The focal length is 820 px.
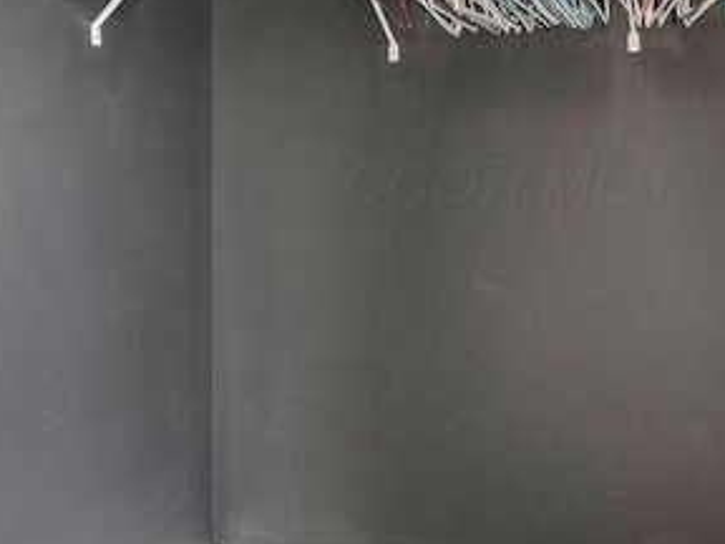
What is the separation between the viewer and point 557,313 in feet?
6.82

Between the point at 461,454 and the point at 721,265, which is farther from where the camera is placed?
the point at 461,454

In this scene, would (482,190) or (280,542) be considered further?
(280,542)

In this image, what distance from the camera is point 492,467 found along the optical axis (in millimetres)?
2199

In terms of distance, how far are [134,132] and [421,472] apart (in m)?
1.15

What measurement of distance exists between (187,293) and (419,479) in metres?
0.81

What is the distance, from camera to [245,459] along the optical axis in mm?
2515

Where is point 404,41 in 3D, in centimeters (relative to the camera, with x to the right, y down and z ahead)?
(11, -61, 216)

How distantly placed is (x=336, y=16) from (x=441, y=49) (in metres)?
0.32

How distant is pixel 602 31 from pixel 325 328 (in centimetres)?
110

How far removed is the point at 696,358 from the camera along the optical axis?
1943mm

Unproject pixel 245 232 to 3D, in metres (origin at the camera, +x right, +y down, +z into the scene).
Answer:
(-0.32, -0.12, 2.43)

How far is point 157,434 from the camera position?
2.33 m

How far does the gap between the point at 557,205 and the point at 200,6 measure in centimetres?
114

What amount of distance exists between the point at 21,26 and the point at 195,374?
1038 mm

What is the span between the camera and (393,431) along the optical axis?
7.56 feet

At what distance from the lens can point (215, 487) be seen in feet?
8.41

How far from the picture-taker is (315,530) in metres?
2.45

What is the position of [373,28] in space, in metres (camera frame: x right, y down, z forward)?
(0.03, -0.65, 2.19)

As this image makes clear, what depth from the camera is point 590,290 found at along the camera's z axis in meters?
2.03

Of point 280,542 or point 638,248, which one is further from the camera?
point 280,542
